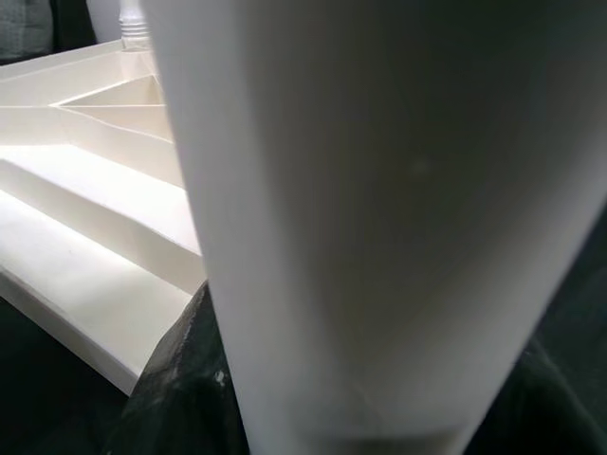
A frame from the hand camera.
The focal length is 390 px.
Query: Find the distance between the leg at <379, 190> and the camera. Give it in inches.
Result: Looks like 1.9 in.
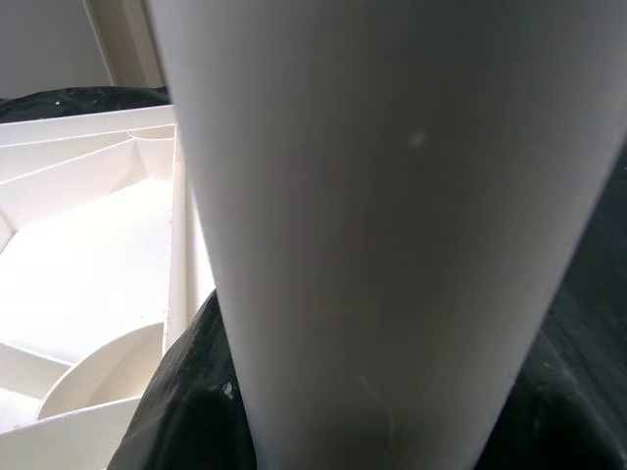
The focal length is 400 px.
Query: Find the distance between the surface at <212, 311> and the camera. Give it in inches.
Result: Looks like 2.7 in.
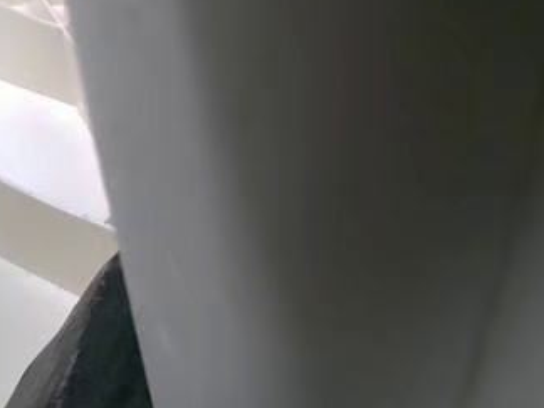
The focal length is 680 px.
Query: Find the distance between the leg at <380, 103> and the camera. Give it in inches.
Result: Looks like 1.9 in.
